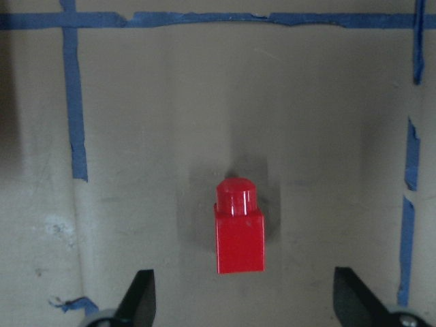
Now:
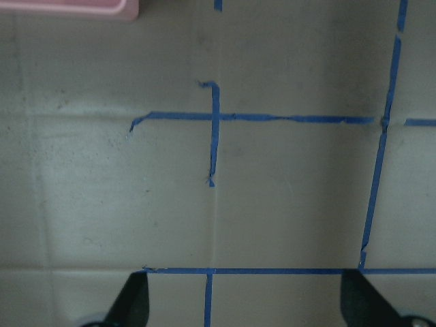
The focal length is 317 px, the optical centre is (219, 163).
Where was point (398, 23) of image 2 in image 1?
[408, 179]
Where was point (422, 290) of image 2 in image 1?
out of view
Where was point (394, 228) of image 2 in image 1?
out of view
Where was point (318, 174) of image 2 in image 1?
out of view
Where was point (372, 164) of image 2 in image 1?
out of view
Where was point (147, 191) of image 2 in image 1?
out of view
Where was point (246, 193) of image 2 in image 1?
out of view
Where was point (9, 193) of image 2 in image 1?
out of view
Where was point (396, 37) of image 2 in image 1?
[406, 201]
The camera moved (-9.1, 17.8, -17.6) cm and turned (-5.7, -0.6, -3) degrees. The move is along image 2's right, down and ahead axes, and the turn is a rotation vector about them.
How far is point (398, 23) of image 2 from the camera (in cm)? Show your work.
Match in image 1: (408, 179)
Lens distortion: small
Without the rotation = (408, 179) rotated by (5.7, 0.6, 3) degrees = (412, 157)
Parallax in y = 157 - 23 = 134 px
Pixels from centre = 157 - 163 = -6 px
Depth = (focal length · move down - pixels from centre · move ahead) / parallax = (317 · 17.8 - (-6) · (-17.6)) / 134 = (5642.6 - 105.6) / 134 = 5537 / 134 = 41.3 cm
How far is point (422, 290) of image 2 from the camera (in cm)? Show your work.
Match in image 1: out of view, so can't triangulate
Estimated depth ≈ 51.8 cm
